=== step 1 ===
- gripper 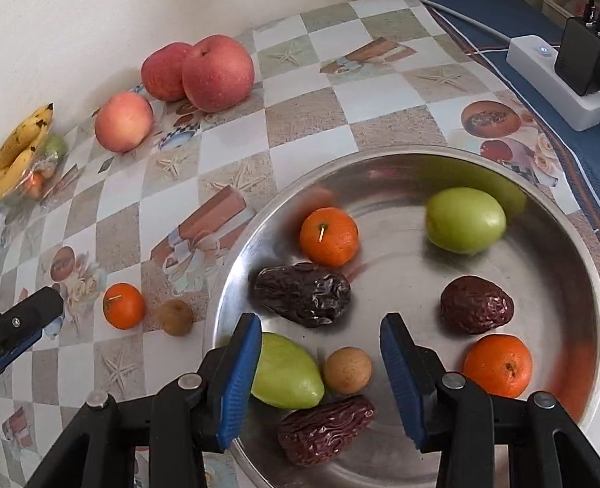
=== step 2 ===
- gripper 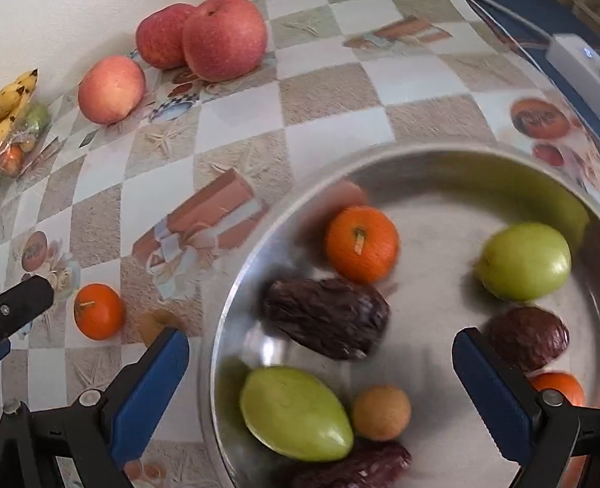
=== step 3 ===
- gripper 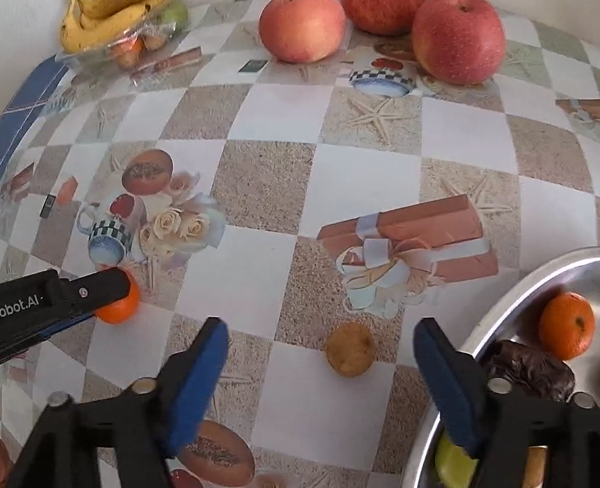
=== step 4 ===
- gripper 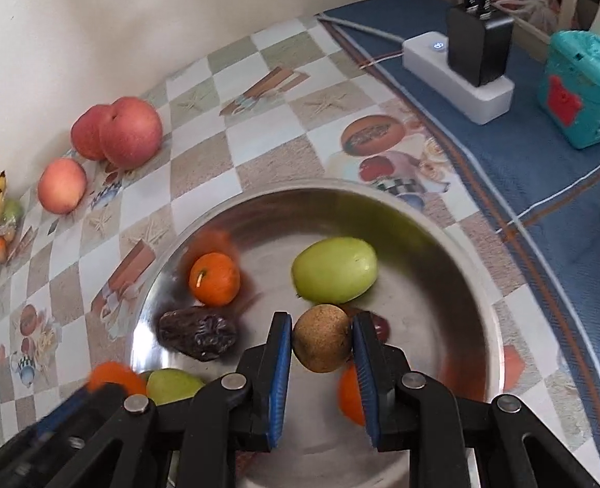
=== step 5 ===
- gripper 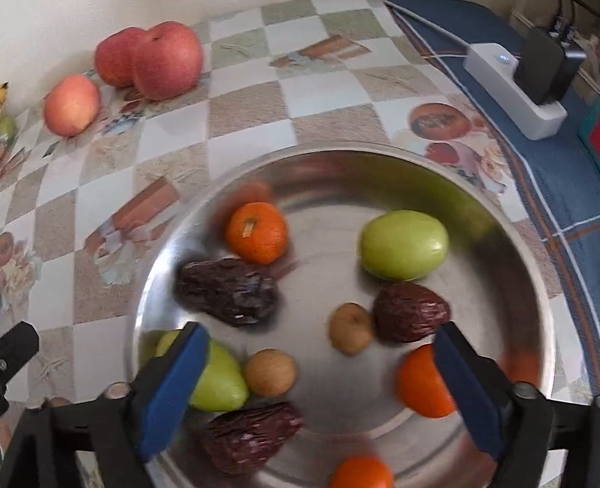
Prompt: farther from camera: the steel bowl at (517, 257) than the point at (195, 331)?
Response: Yes

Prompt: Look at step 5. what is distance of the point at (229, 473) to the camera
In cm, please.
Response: 13.4 cm.

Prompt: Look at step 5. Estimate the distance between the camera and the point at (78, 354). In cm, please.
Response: It's 17.7 cm away.

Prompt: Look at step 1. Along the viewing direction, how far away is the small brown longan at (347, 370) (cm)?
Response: Around 15.2 cm.

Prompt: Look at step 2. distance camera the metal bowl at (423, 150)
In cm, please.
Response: Looks like 14.2 cm.

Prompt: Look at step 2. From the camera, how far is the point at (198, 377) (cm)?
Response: It's 12.5 cm away.

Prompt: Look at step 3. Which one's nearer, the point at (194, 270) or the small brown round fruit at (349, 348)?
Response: The small brown round fruit at (349, 348) is nearer.

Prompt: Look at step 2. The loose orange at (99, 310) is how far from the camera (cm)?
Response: Somewhere near 15.6 cm.

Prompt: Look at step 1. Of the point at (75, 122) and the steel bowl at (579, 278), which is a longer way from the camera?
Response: The point at (75, 122) sits farther back.

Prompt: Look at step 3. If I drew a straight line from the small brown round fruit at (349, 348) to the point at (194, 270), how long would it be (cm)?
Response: They're about 10.3 cm apart.

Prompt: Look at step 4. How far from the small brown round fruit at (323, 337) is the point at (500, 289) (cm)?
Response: roughly 12.8 cm

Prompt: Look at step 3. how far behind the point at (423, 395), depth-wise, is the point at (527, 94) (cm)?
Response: 5.0 cm, approximately.

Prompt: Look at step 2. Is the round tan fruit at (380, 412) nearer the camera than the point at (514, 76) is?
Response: Yes

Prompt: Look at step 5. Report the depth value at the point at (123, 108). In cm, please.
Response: The point at (123, 108) sits about 27.8 cm away.

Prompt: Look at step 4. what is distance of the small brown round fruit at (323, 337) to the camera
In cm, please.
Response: Close to 11.0 cm.

